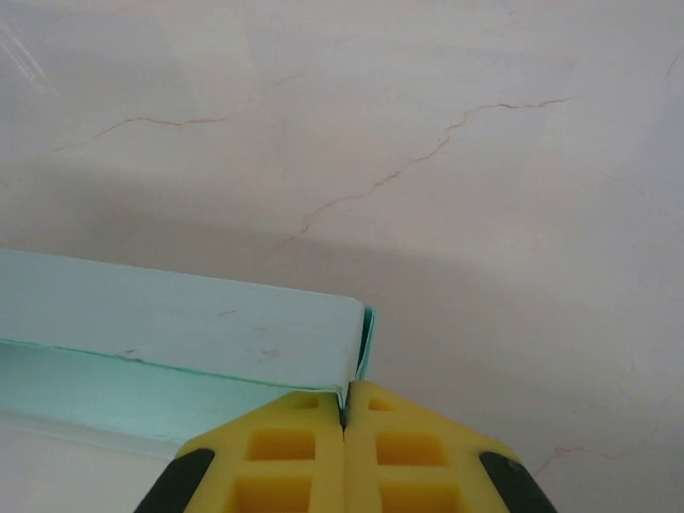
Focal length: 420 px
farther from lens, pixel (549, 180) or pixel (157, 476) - Pixel (549, 180)
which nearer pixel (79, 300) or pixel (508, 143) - Pixel (79, 300)
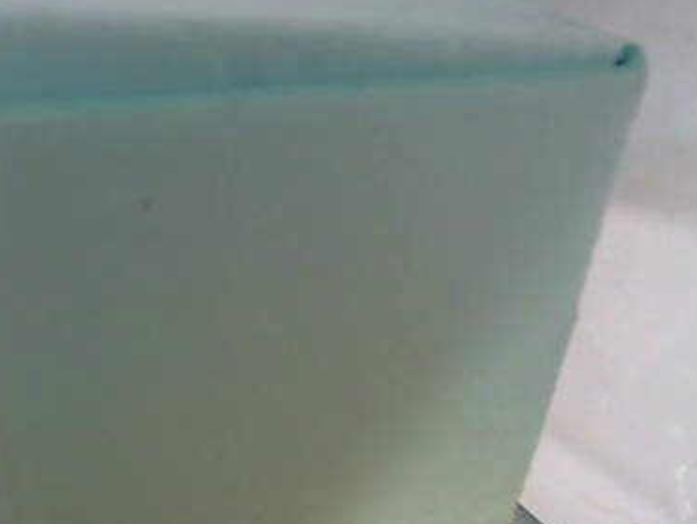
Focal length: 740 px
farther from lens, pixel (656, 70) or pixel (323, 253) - Pixel (656, 70)
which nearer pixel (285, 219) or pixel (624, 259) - Pixel (285, 219)
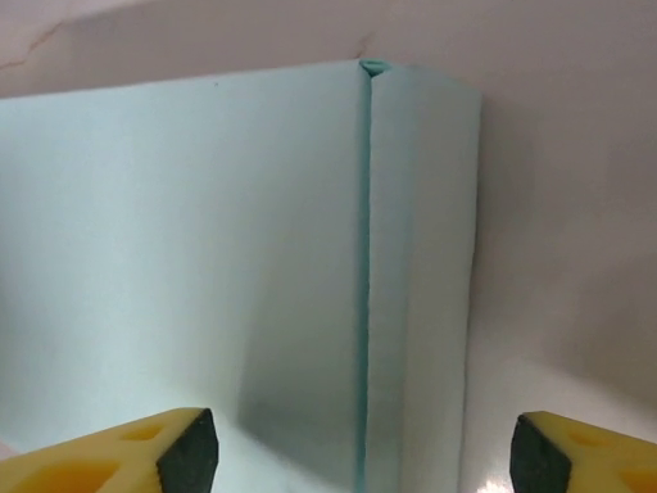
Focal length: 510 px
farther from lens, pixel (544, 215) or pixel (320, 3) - Pixel (320, 3)
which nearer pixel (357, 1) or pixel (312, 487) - Pixel (312, 487)
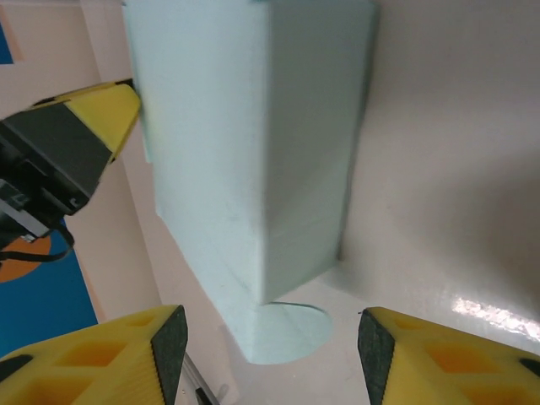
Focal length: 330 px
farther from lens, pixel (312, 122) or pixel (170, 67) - Pixel (170, 67)
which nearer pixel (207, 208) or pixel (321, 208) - Pixel (321, 208)
